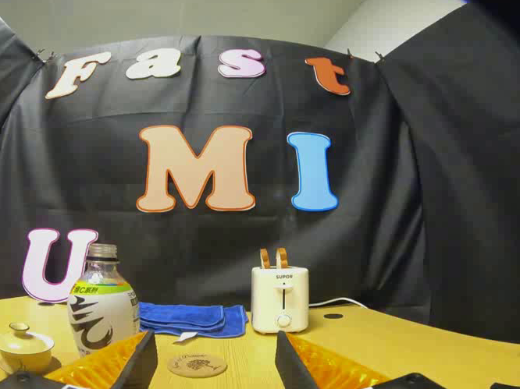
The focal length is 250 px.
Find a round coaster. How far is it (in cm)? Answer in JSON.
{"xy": [197, 365], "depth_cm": 34.2}
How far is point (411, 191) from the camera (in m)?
0.695
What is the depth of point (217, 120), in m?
0.813
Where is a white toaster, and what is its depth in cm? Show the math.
Pixel: (279, 299)
Endpoints: (251, 300), (308, 300)
Apparent span = 308 - 251 = 57 px
Actual span: about 12.3 cm
Distance = focal length * actual span / apparent span = 250 * 12.3 / 57 = 53.9 cm
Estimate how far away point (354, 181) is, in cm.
74.7
